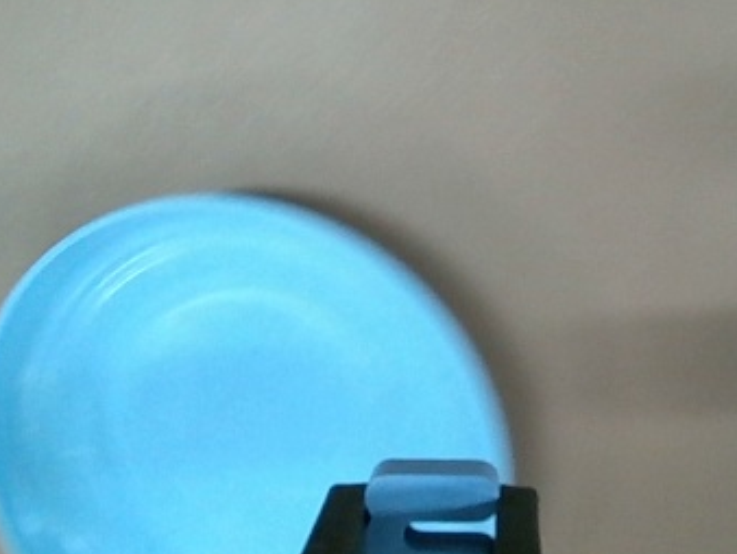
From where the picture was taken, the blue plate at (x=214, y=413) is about 33.2 centimeters away.
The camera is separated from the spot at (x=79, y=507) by 35.5 centimeters.
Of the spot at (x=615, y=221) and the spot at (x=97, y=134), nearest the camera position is the spot at (x=615, y=221).
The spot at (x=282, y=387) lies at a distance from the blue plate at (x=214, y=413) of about 3.0 centimeters.
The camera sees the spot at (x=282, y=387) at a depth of 32.3 centimeters.
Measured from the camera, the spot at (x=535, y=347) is 29.6 centimeters away.
